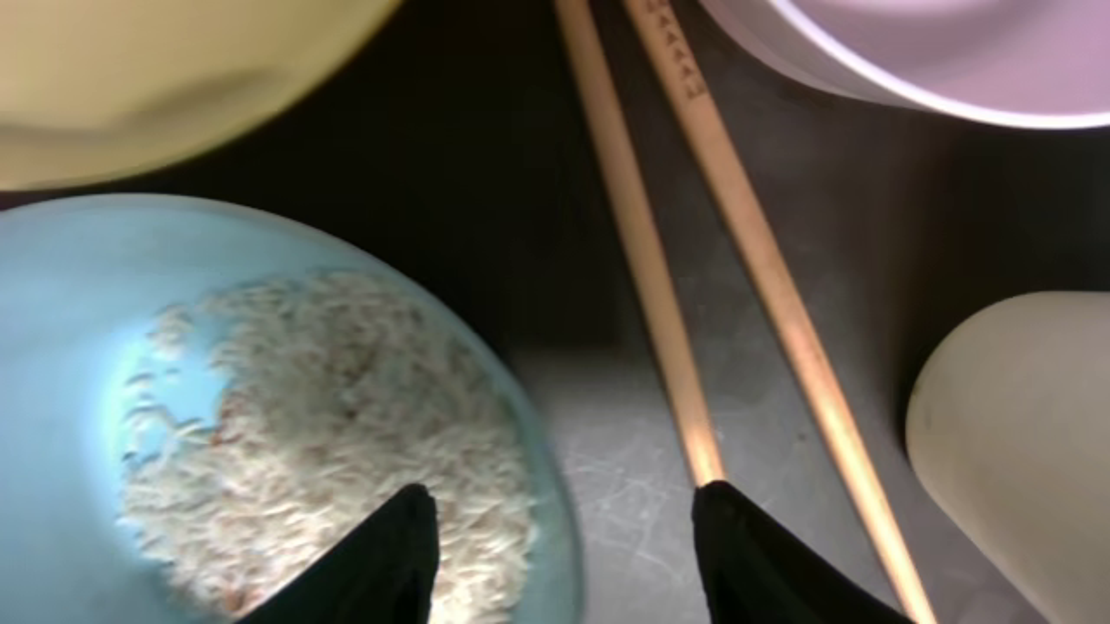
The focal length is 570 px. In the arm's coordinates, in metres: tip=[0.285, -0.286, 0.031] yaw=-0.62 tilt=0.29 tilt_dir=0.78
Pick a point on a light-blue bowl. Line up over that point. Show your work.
Light-blue bowl: at (110, 257)
Where the gripper would land: (548, 438)
Offset right in the picture ≈ -0.086 m
Offset up in the picture ≈ 0.041 m
Picture right, in the arm's axes = (cos(yaw), sin(yaw)) = (cos(-0.62), sin(-0.62)) = (0.814, -0.581)
Picture up, in the arm's axes = (-sin(yaw), cos(yaw)) = (0.581, 0.814)
Move = offset right × picture right + offset up × picture up = -0.086 × (0.814, -0.581) + 0.041 × (0.581, 0.814) = (-0.046, 0.083) m
Target = tip + move = (0.285, -0.286) + (-0.046, 0.083) = (0.239, -0.203) m
Length of the move = √((-0.046)² + 0.083²) = 0.095 m
Lined up before moving (within 0.02 m)? 0.095 ≥ 0.02, so no
